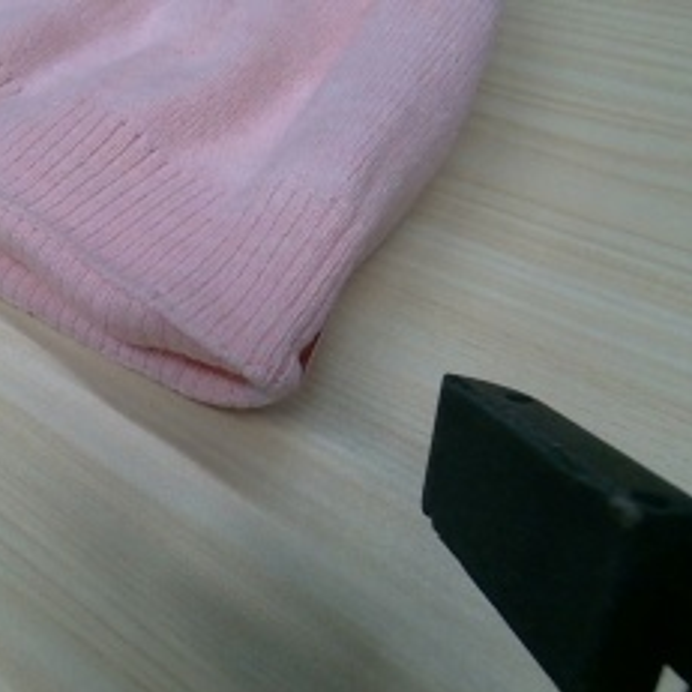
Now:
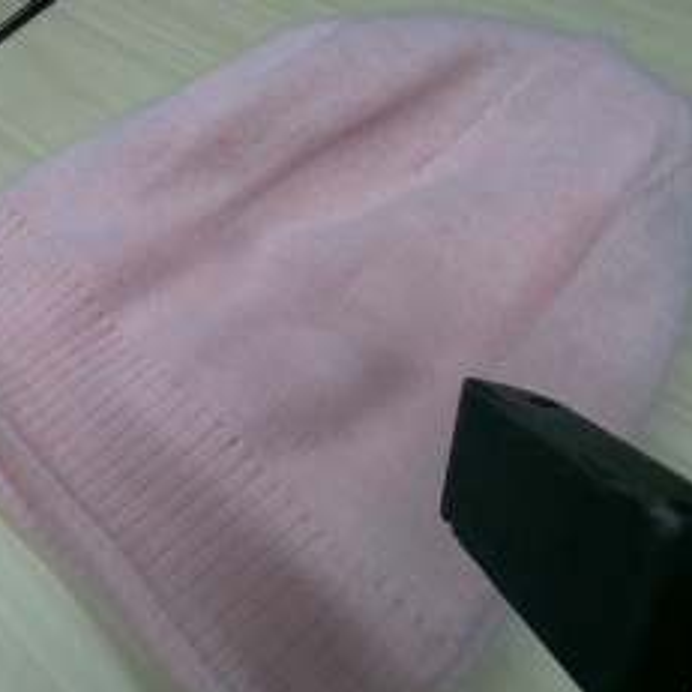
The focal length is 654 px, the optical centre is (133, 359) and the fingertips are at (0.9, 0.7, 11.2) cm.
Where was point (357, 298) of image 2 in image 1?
[237, 16]
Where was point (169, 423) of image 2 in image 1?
[76, 129]
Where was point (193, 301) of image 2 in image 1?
[92, 61]
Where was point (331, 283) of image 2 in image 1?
[212, 15]
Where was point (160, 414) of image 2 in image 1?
[68, 124]
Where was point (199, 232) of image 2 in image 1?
[92, 6]
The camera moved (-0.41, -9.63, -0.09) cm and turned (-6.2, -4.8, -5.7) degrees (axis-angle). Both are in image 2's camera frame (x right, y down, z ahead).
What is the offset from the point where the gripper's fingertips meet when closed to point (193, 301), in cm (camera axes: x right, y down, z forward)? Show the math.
Match in image 1: (92, 61)
Lens distortion: small
With the camera's turn undone = (92, 61) rotated by (6.2, 4.8, 5.7) degrees = (181, -29)
Disparity in y = -29 − 301 = -330 px
Pixels from centre = -29 − 359 = -388 px
Depth = (focal length × move down − pixels from centre × move ahead) / disparity = (654 × (-9.63) − (-388) × (-0.09)) / (-330) = (-6298.02 − 34.92) / (-330) = -6332.94 / (-330) = 19.2 cm
Right of the camera = (x − centre x) × depth / focal length = (193 − 133) × 19.2 / 654 = 1.8 cm
Down from the camera = (y − centre y) × depth / focal length = (301 − 359) × 19.2 / 654 = -1.7 cm
Offset = (right, down, depth) − fingertips = (1.8, -1.7, 19.2) − (0.9, 0.7, 11.2) = (0.9, -2.4, 8.0) cm
Would closing now pinch that exact spot? no
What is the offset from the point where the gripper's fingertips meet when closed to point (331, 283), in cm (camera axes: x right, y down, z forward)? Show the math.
Match in image 1: (212, 15)
Lens distortion: small
With the camera's turn undone = (212, 15) rotated by (6.2, 4.8, 5.7) degrees = (316, -74)
Disparity in y = -74 − 283 = -357 px
Pixels from centre = -74 − 359 = -433 px
Depth = (focal length × move down − pixels from centre × move ahead) / disparity = (654 × (-9.63) − (-433) × (-0.09)) / (-357) = (-6298.02 − 38.97) / (-357) = -6336.99 / (-357) = 17.8 cm
Right of the camera = (x − centre x) × depth / focal length = (331 − 133) × 17.8 / 654 = 5.4 cm
Down from the camera = (y − centre y) × depth / focal length = (283 − 359) × 17.8 / 654 = -2.1 cm
Offset = (right, down, depth) − fingertips = (5.4, -2.1, 17.8) − (0.9, 0.7, 11.2) = (4.5, -2.8, 6.6) cm
Would closing now pinch that exact spot? no
